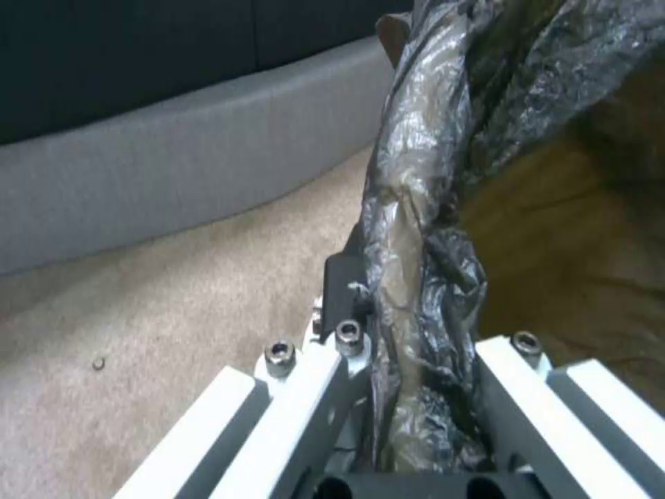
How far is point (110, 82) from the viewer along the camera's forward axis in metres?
0.405

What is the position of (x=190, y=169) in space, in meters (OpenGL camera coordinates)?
(-0.215, 0.097, -0.504)

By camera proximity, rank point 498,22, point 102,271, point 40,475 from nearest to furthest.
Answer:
point 498,22 → point 40,475 → point 102,271

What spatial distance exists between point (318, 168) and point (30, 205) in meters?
0.435

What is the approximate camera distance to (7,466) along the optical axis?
360 mm

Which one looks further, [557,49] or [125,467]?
[125,467]

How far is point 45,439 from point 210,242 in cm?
27.8

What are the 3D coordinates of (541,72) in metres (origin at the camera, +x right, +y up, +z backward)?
(0.085, 0.056, -0.136)

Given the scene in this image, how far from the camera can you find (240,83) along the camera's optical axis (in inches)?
19.68

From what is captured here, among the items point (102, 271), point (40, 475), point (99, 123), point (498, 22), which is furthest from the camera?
point (102, 271)

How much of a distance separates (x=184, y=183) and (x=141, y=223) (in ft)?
0.274

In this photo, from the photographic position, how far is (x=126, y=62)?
40.4 centimetres

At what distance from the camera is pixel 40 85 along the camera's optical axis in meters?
0.368

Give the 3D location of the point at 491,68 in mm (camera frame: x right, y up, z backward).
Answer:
(65, 57, -135)

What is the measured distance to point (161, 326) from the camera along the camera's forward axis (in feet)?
1.526

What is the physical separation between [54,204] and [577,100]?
567 millimetres

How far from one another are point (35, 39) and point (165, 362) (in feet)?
0.995

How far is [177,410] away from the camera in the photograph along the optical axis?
0.407 m

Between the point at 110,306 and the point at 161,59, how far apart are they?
0.872 feet

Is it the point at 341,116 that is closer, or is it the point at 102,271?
the point at 102,271

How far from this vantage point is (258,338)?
46.5cm

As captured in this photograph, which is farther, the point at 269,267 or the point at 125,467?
the point at 269,267

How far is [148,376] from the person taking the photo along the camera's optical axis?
42.5cm
